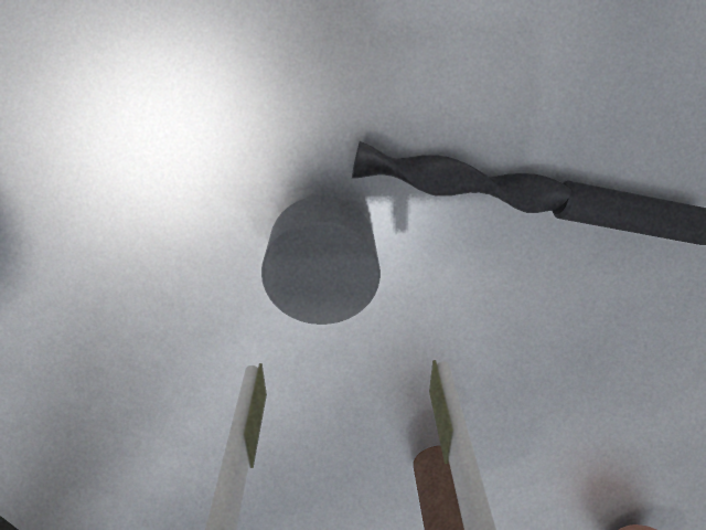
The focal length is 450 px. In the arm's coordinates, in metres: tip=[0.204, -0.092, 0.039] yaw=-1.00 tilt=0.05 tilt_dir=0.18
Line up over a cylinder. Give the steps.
Cylinder: at (321, 261)
Spot straight below the gripper: (344, 306)
Gap right in the image ≈ -0.007 m
Gap up in the image ≈ 0.017 m
Image right, in the arm's axes = (cos(yaw), sin(yaw)) = (cos(-1.00), sin(-1.00)) = (0.540, -0.841)
Image up, in the arm's axes = (-sin(yaw), cos(yaw)) = (0.841, 0.540)
Move = gap right × image right + gap up × image up = -0.007 × (0.540, -0.841) + 0.017 × (0.841, 0.540) = (0.011, 0.015) m
Goal = tip + move = (0.204, -0.092) + (0.011, 0.015) = (0.215, -0.077) m
Distance to move = √(0.011² + 0.015²) = 0.019 m
Lined up to begin with (within 0.02 m)? 0.019 < 0.02, so yes
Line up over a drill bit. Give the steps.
Drill bit: at (542, 194)
Spot straight below the gripper: (344, 306)
Gap right in the image ≈ 0.065 m
Gap up in the image ≈ 0.032 m
Image right, in the arm's axes = (cos(yaw), sin(yaw)) = (cos(-1.00), sin(-1.00)) = (0.540, -0.841)
Image up, in the arm's axes = (-sin(yaw), cos(yaw)) = (0.841, 0.540)
Move = gap right × image right + gap up × image up = 0.065 × (0.540, -0.841) + 0.032 × (0.841, 0.540) = (0.062, -0.037) m
Goal = tip + move = (0.204, -0.092) + (0.062, -0.037) = (0.266, -0.129) m
Distance to move = √(0.062² + (-0.037)²) = 0.072 m
Lined up to begin with (within 0.02 m)? 0.072 ≥ 0.02, so no
